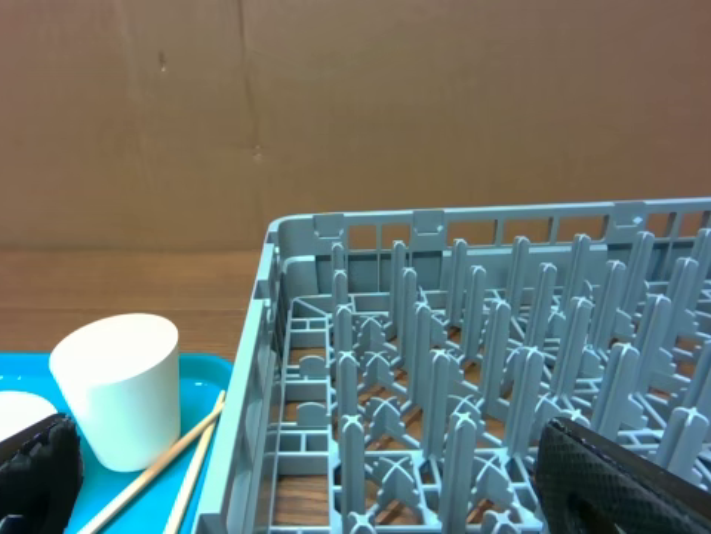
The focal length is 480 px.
When the gripper slides sideways to push the white cup, which side of the gripper leads, left or right, from the camera's view? Left
Which side of the gripper, from the camera's view, would a correct description put the white cup on, right or left? Left
